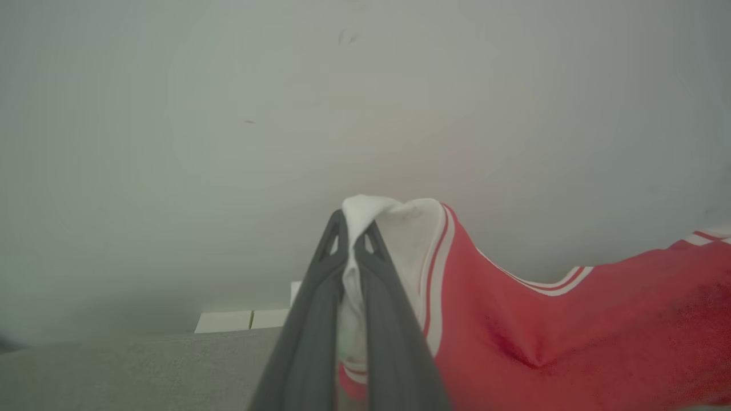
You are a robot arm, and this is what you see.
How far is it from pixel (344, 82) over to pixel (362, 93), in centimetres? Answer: 2.4
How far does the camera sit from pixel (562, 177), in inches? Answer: 15.1
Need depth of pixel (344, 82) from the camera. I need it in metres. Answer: 0.309
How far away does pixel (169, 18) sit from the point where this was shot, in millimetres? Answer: 269
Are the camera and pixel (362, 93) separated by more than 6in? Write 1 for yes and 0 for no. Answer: 1
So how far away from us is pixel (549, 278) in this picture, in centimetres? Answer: 49.3
